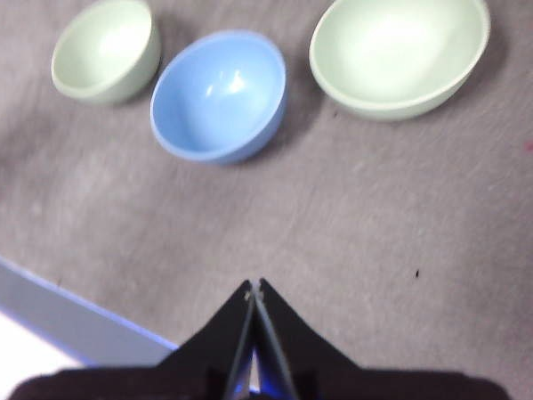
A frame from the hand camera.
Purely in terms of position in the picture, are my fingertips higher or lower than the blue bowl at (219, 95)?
In the picture, the fingertips appear lower than the blue bowl at (219, 95).
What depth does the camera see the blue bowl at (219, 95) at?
The blue bowl at (219, 95) is at a depth of 0.424 m.
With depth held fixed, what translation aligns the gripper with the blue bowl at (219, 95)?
Lining the jaws up with the blue bowl at (219, 95) requires a translation of 0.037 m left and 0.034 m up.
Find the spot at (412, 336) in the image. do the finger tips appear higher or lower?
The finger tips are higher in the image.
